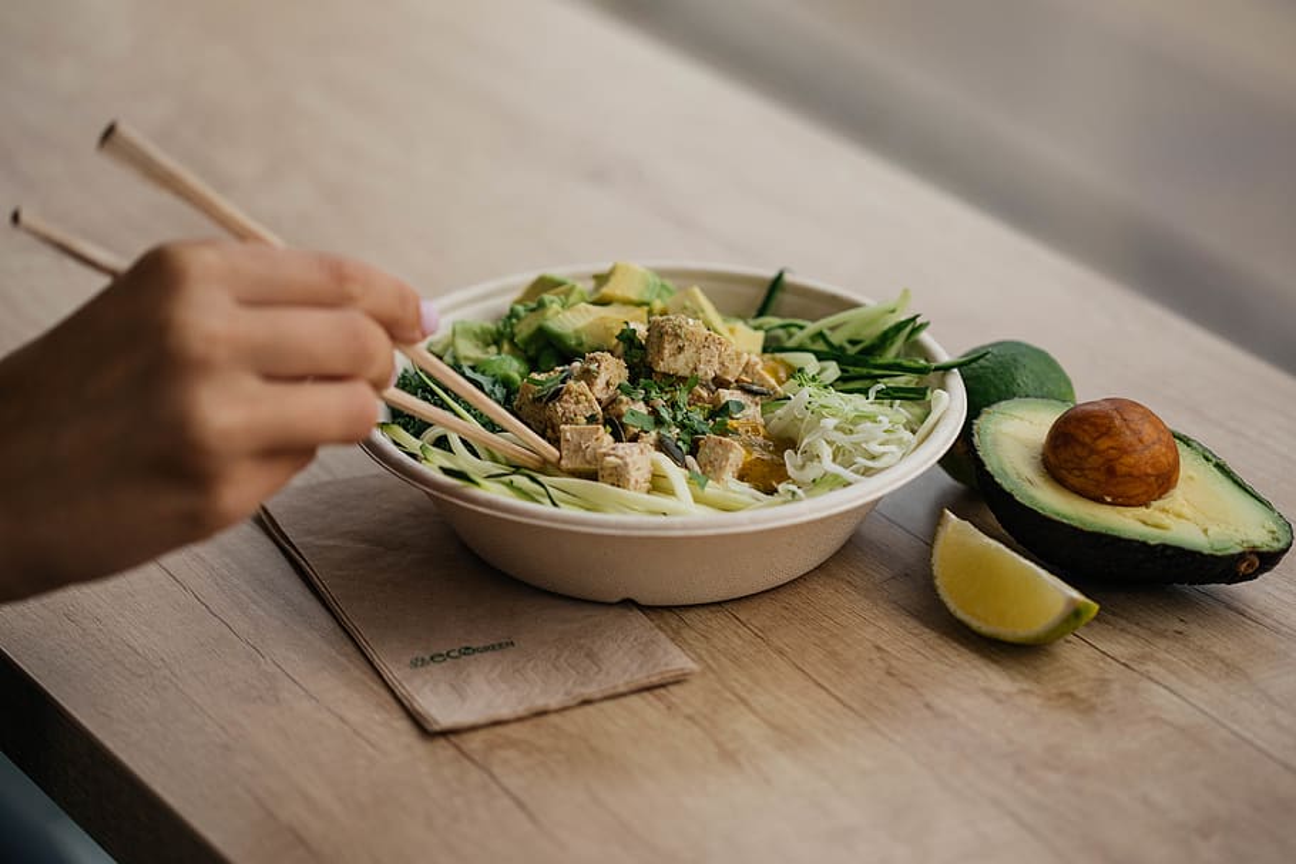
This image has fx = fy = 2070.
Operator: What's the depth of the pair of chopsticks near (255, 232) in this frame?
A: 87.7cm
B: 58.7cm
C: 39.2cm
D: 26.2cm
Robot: B: 58.7cm
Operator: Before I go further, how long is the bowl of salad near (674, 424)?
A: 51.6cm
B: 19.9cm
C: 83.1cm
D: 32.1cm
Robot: B: 19.9cm
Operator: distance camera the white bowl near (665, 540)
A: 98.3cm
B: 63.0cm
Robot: B: 63.0cm
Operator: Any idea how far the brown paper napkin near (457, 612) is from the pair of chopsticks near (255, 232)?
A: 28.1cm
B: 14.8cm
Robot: B: 14.8cm
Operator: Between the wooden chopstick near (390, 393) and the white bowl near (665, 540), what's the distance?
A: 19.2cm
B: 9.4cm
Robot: B: 9.4cm
